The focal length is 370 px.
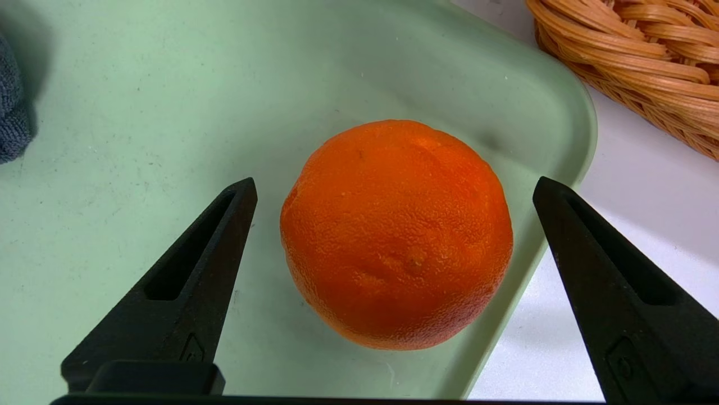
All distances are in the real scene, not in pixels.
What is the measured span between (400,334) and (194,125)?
12.6 cm

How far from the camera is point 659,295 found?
0.077m

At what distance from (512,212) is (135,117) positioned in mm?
171

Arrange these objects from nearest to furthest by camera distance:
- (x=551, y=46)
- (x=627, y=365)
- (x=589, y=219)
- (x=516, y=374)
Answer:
(x=627, y=365) → (x=589, y=219) → (x=551, y=46) → (x=516, y=374)

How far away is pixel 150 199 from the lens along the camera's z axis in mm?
160

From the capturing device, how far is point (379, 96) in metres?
0.158

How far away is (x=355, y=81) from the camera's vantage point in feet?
0.518

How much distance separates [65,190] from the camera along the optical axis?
0.159 meters

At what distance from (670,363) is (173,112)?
0.179m

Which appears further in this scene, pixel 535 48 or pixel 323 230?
pixel 535 48

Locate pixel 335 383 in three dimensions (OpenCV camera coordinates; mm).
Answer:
(-12, 80, 163)

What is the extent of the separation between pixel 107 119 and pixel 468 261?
0.163 meters

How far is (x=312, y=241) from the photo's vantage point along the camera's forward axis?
0.089 m

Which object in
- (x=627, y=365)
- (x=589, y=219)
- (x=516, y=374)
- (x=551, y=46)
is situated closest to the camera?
(x=627, y=365)

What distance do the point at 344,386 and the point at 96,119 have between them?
0.526ft

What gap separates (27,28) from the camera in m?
0.156

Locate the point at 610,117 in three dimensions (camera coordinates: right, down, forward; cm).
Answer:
(11.1, -3.9, 16.2)

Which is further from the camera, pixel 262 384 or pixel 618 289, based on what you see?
pixel 262 384

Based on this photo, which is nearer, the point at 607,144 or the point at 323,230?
the point at 323,230

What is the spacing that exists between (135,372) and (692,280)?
0.708 ft

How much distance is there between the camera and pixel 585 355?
6.51 inches

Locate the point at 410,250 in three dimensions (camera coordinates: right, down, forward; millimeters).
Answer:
(11, 10, 82)

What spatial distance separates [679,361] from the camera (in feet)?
0.202
